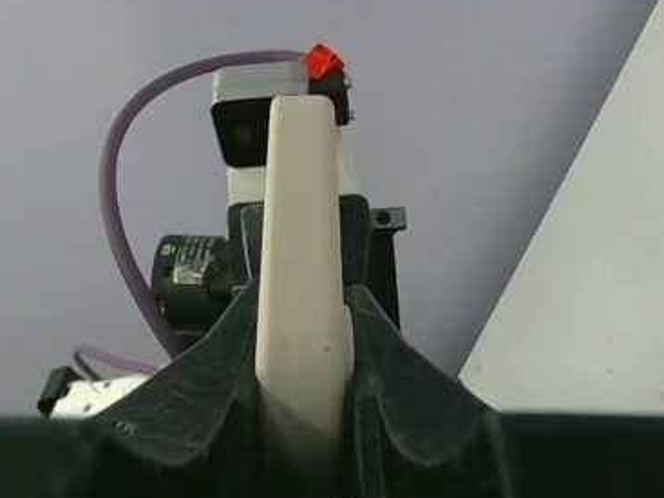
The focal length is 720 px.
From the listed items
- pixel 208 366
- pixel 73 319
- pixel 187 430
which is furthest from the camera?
pixel 73 319

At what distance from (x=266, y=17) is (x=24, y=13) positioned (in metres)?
0.243

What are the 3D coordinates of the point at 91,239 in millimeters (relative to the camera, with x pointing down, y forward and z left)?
(-10, 774, 263)

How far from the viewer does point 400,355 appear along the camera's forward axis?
100 millimetres

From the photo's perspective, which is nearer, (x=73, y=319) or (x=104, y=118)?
(x=104, y=118)

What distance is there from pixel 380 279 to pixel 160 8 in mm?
510

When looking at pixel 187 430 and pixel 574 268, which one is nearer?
pixel 187 430

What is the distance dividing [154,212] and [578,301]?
17.77 inches

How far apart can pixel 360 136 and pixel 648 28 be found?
0.336 m

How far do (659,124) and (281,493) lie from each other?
0.695 m

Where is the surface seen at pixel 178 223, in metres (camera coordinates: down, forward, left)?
(-0.028, 0.787, 0.170)

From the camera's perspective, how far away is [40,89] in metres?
0.715

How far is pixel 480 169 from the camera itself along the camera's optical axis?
33.06 inches

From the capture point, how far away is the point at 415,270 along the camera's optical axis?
86.4cm

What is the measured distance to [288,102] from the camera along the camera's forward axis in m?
0.137

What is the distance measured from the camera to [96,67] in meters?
0.720

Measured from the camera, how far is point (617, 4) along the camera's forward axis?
2.662 ft

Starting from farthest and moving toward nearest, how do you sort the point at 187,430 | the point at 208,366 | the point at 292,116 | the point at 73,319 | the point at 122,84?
the point at 73,319 → the point at 122,84 → the point at 292,116 → the point at 208,366 → the point at 187,430

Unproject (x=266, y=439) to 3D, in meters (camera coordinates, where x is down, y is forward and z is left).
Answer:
(0.025, 0.095, 0.009)

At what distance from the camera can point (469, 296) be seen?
0.887m

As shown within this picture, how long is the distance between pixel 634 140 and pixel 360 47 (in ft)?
0.985

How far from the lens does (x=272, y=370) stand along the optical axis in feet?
0.317

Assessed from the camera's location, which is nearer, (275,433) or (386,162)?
(275,433)
